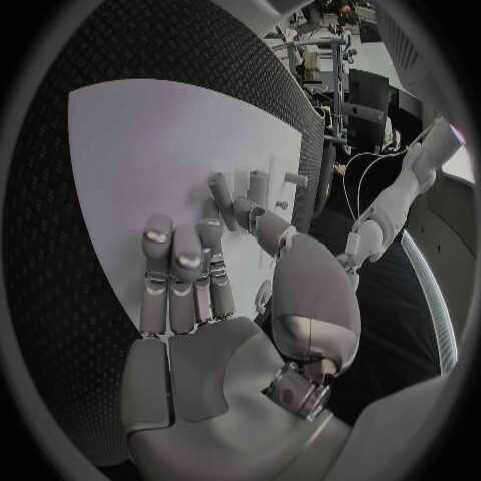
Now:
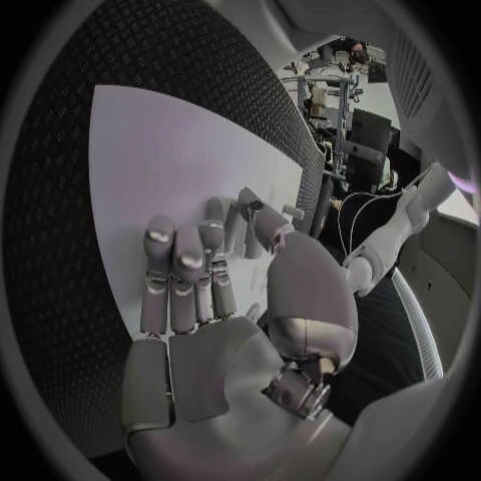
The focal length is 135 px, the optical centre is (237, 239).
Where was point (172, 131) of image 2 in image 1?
[153, 116]
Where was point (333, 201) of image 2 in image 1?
[336, 167]
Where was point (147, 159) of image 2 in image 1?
[130, 152]
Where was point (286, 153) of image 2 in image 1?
[282, 120]
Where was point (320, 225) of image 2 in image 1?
[325, 193]
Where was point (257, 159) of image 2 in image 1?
[251, 130]
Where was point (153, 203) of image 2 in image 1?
[143, 196]
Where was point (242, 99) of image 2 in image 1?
[225, 69]
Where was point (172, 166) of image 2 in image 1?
[158, 153]
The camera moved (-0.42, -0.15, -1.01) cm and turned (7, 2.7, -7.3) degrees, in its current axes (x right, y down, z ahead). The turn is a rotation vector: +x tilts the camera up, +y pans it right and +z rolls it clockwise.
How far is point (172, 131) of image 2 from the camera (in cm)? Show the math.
Same point in image 1: (153, 116)
Lens distortion: too large to triangulate
Depth ≈ 8.5 cm
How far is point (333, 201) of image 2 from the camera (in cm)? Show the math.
Same point in image 1: (336, 167)
Lens distortion: too large to triangulate
Depth ≈ 141.7 cm
